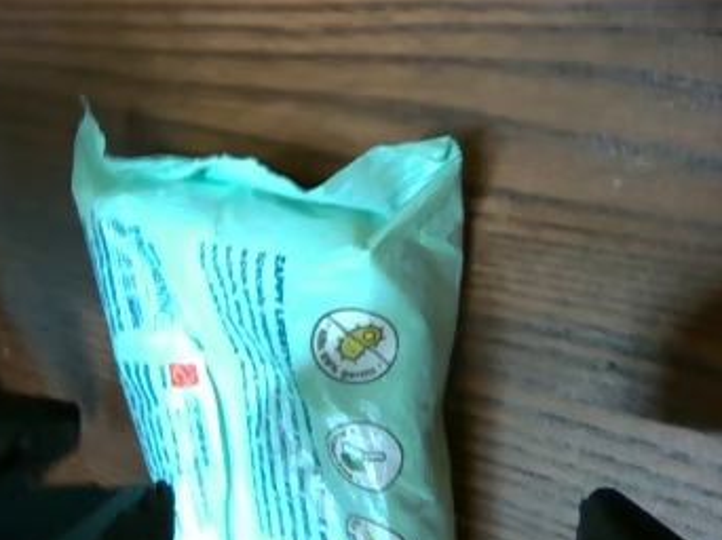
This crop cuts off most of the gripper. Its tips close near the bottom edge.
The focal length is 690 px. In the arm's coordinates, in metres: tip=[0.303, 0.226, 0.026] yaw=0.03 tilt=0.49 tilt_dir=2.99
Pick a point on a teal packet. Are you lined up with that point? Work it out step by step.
Teal packet: pixel (281, 285)
Going straight down, the gripper lands at: (450, 430)
Gap right in the image ≈ -0.026 m
Gap up in the image ≈ 0.025 m
Image right, in the arm's axes = (cos(yaw), sin(yaw)) = (cos(0.03), sin(0.03)) = (1.000, 0.030)
Image up, in the arm's axes = (-sin(yaw), cos(yaw)) = (-0.030, 1.000)
Move = gap right × image right + gap up × image up = -0.026 × (1.000, 0.030) + 0.025 × (-0.030, 1.000) = (-0.027, 0.024) m
Target = tip + move = (0.303, 0.226) + (-0.027, 0.024) = (0.276, 0.250) m
Length of the move = √((-0.027)² + 0.024²) = 0.036 m
Lined up (within 0.02 m)? 0.036 ≥ 0.02, so no
